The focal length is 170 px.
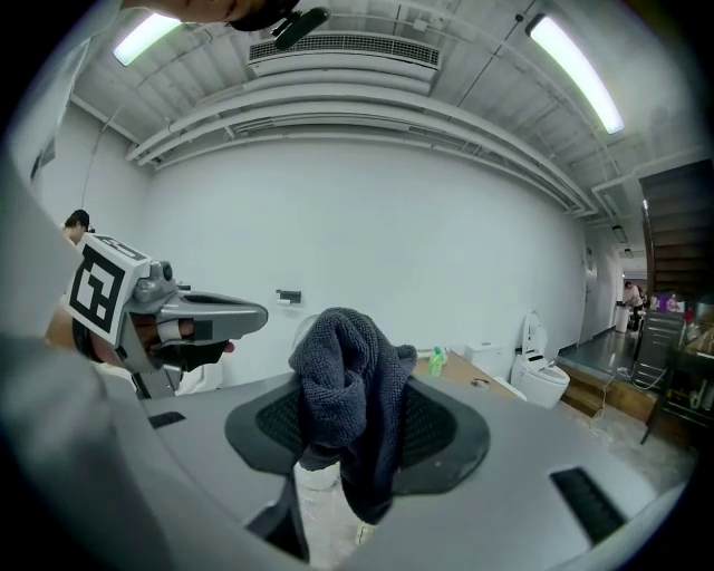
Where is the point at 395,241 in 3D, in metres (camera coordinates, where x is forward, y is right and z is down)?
(1.264, 0.289, -0.353)

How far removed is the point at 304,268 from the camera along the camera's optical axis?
48.42 inches

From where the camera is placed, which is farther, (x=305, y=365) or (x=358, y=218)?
(x=358, y=218)

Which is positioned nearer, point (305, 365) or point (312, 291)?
point (305, 365)

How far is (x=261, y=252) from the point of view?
3.950 ft

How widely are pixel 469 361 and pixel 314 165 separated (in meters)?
2.061

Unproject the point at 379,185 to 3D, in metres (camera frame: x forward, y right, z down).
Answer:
(1.243, 0.177, -0.825)

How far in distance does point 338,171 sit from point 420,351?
5.246ft

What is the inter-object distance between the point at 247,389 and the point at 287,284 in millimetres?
1257

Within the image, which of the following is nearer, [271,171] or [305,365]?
[305,365]

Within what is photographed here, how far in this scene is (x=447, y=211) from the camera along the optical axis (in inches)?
50.63

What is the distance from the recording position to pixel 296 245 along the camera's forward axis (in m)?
1.220

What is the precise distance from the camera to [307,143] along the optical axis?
1181mm

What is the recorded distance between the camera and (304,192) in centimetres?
120.6

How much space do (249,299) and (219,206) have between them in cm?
88.8

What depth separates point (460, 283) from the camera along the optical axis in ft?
4.289

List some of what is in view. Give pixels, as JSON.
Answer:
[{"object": "cloth", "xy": [350, 385]}]

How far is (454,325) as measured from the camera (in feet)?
4.319
